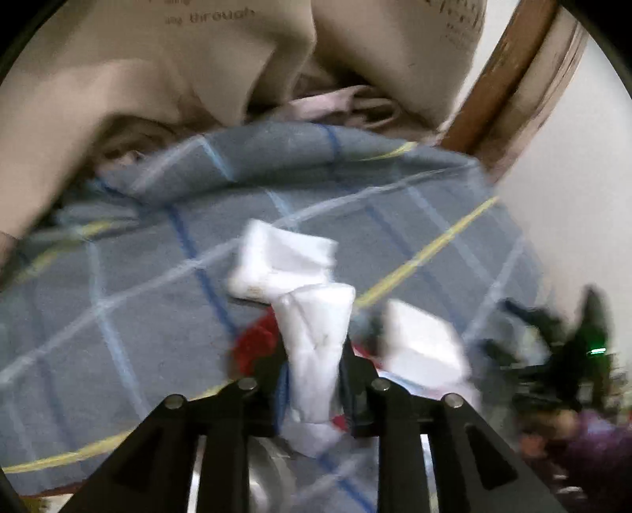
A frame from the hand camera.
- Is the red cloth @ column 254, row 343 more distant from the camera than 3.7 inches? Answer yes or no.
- yes
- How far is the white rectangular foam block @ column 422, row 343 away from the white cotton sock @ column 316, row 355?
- 4.2 inches
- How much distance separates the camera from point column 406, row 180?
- 13.4 inches
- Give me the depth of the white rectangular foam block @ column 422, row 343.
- 6.3 inches
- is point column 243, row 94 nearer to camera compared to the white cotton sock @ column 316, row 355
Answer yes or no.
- no
